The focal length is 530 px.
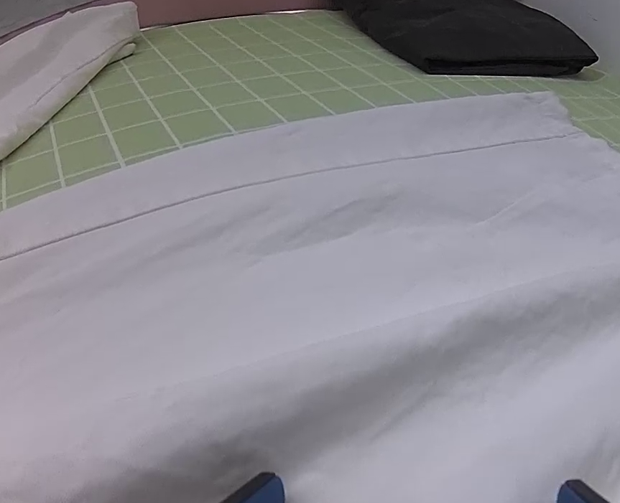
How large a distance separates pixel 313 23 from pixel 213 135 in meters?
0.336

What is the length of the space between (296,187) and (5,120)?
0.257m

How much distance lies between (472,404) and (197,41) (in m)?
0.484

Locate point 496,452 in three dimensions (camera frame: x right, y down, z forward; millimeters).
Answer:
(62, 67, 163)

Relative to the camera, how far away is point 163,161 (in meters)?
0.290

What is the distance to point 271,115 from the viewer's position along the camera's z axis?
38.0 centimetres

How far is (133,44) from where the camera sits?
1.624 ft

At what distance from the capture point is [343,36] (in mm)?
570

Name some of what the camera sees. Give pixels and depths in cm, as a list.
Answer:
- folded black garment [463,26]: 52.7 cm
- broad trouser leg [342,301]: 22.1 cm

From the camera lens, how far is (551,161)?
339mm

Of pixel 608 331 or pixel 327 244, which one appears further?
pixel 327 244

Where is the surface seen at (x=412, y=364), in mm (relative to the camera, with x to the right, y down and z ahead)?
(36, 40, 185)

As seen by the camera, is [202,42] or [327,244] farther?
[202,42]

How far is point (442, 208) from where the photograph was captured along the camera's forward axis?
0.924 feet

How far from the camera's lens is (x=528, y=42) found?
0.533 m

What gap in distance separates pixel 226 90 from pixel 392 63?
17.6cm

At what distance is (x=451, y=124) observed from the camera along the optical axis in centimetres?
35.9
